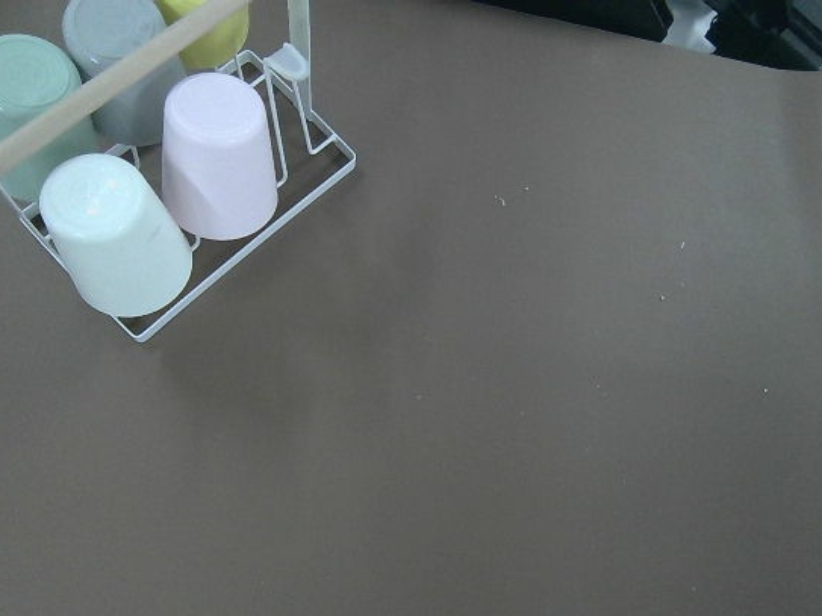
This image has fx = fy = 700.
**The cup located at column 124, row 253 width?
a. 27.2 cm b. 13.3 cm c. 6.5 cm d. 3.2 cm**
c.

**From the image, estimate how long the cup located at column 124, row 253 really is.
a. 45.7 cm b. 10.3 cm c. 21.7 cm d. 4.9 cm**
b.

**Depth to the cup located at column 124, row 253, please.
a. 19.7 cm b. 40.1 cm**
b.

